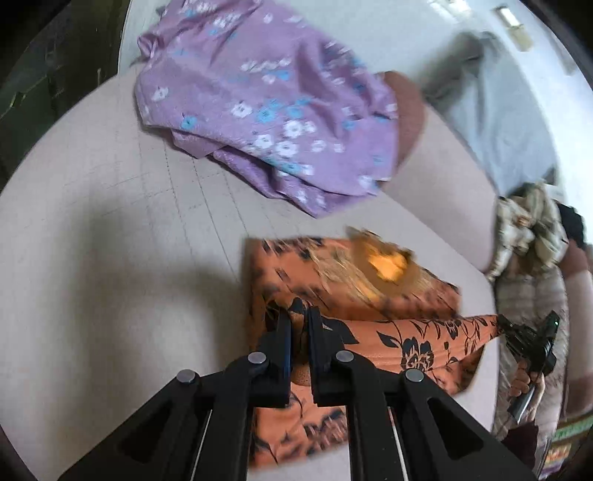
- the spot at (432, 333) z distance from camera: 0.192 metres.
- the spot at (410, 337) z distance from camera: 0.178 metres.
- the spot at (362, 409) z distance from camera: 0.052 metres.
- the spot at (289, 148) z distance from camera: 0.255 metres.
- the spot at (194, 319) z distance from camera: 0.199 metres.
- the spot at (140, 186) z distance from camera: 0.212 metres.
